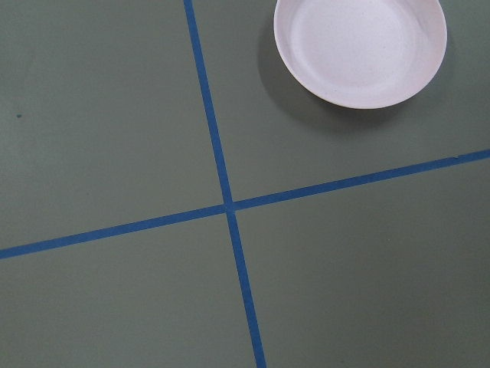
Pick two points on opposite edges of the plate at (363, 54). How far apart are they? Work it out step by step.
Physical size ≈ 18.7 cm
Edge pixels: (280, 54), (444, 54)
Apparent size = 444 - 280 = 164 px
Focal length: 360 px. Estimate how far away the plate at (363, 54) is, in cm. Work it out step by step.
Distance from the camera = focal length × physical size / apparent size = 360 × 18.7 / 164 = 41.0 cm
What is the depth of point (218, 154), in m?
0.411
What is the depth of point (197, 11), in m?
0.436
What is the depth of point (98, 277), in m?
0.388
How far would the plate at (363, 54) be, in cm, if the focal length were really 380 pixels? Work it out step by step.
Distance from the camera = focal length × physical size / apparent size = 380 × 18.7 / 164 = 43.3 cm
